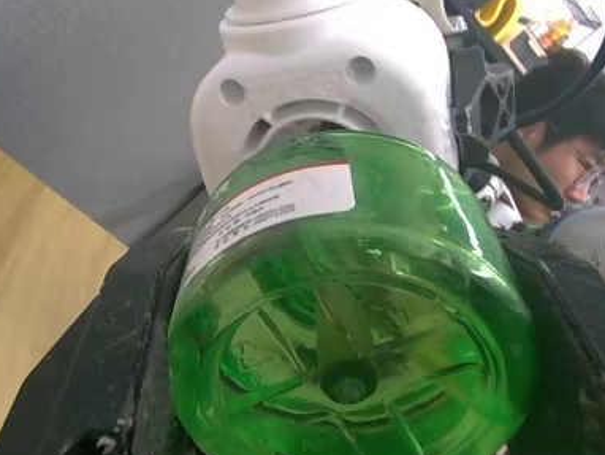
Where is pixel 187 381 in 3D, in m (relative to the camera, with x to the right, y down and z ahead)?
(-0.014, 0.018, 0.075)

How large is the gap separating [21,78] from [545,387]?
0.763m

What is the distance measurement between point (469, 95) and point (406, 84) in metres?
0.053

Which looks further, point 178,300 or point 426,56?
point 426,56

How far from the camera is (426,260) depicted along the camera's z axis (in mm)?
67

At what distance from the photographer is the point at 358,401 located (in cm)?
7.8

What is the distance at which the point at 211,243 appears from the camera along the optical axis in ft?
0.243

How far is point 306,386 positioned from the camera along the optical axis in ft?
0.254

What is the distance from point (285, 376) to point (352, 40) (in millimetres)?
69

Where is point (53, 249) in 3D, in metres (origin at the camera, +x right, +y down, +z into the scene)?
(-0.199, 0.017, 0.493)

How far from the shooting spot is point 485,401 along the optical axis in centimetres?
7.5

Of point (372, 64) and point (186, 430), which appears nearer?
point (186, 430)

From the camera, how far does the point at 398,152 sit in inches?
3.32

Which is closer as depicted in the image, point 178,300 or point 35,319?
point 178,300

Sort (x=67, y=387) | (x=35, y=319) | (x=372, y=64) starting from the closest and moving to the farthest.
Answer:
1. (x=67, y=387)
2. (x=372, y=64)
3. (x=35, y=319)

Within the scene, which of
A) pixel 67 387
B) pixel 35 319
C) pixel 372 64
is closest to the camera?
pixel 67 387

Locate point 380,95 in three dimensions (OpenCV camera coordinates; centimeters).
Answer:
(1.5, -2.5, 11.8)

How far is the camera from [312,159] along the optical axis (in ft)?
0.269

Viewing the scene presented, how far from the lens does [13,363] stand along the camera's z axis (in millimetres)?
386

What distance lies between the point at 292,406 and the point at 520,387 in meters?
0.027

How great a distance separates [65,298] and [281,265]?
0.436m

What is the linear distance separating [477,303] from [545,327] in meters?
0.010

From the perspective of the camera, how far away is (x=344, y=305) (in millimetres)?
71
